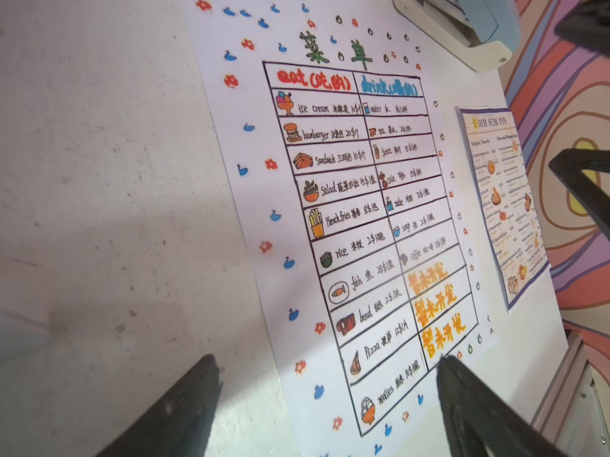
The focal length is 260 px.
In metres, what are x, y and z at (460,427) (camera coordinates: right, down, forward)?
(0.050, 0.059, 0.078)

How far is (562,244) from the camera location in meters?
0.342

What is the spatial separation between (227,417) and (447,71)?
0.326 meters

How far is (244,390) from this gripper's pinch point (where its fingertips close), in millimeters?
54

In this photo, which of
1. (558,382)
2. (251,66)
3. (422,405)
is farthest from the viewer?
(558,382)

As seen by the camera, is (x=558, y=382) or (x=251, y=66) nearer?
(x=251, y=66)

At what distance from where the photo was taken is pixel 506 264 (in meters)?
0.262

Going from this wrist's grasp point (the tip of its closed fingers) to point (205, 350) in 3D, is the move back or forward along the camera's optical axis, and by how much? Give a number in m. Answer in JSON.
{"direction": "forward", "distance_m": 0.026}

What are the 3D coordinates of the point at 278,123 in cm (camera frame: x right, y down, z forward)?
(-1.5, -5.9, 15.3)

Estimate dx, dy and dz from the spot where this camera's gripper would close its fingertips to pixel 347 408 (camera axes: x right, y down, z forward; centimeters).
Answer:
(1.8, 5.1, 5.6)

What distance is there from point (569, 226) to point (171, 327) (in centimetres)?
48.4

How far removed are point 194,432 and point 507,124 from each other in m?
0.411

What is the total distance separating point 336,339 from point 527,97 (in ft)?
1.386

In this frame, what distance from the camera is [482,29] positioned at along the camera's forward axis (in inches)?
9.21

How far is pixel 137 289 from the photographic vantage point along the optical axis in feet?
0.370

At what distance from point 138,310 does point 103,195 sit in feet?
0.152

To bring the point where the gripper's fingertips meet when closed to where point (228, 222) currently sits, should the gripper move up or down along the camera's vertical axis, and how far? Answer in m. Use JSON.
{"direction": "up", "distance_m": 0.052}

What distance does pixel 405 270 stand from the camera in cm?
18.8

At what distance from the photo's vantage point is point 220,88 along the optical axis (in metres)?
0.139

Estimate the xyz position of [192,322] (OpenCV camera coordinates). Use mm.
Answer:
(-50, 39, 120)

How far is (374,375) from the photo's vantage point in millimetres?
163

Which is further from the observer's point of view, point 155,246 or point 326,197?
point 326,197

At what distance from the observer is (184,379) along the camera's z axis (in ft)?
0.272

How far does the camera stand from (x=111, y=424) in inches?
4.11

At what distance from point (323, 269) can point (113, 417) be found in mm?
107

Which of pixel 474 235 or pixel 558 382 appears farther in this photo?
pixel 558 382

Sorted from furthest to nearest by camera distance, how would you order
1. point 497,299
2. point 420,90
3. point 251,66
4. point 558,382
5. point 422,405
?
point 558,382, point 497,299, point 420,90, point 422,405, point 251,66
